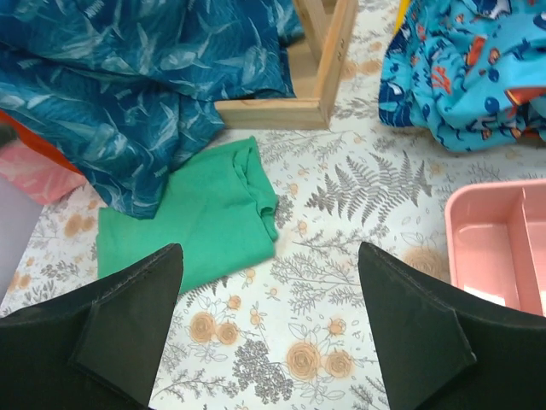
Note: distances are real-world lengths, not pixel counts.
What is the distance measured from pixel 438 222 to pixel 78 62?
465mm

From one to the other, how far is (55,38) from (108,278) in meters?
0.390

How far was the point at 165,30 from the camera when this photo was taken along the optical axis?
0.472 m

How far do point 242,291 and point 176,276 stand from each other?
0.320m

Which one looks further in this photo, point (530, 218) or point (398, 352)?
point (530, 218)

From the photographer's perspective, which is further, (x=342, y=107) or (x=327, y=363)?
(x=342, y=107)

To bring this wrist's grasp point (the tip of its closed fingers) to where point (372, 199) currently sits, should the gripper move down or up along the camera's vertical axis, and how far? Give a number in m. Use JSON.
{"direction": "up", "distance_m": 0.031}

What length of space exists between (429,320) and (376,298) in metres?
0.042

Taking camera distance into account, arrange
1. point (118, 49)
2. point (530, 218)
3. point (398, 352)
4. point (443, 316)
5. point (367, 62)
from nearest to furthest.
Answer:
point (443, 316) → point (398, 352) → point (530, 218) → point (118, 49) → point (367, 62)

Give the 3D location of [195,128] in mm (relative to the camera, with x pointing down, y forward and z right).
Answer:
(-129, 538, -125)

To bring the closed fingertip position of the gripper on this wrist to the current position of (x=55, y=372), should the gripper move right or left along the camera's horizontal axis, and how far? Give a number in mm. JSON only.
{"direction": "left", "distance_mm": 41}

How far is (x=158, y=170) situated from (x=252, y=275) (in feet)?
0.689

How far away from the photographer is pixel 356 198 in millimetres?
430

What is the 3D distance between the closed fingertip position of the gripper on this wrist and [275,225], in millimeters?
313

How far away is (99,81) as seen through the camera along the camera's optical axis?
1.488ft

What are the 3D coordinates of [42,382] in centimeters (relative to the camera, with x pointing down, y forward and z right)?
(3.2, 6.2, -4.3)

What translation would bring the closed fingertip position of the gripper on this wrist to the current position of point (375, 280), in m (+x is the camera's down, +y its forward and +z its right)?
(0.008, -0.024, 0.040)

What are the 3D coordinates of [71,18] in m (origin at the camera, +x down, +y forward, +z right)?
(-0.212, 0.369, -0.225)

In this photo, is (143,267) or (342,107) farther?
(342,107)

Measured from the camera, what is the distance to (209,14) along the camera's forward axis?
0.523m

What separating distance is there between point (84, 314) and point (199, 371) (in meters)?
0.407

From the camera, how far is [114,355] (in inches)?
3.38

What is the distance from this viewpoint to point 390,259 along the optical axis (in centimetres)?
11.9

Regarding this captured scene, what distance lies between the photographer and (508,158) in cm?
37.5

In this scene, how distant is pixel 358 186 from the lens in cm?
43.5

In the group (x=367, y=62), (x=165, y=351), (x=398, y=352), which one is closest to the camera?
(x=398, y=352)

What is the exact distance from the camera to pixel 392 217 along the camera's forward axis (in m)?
0.403
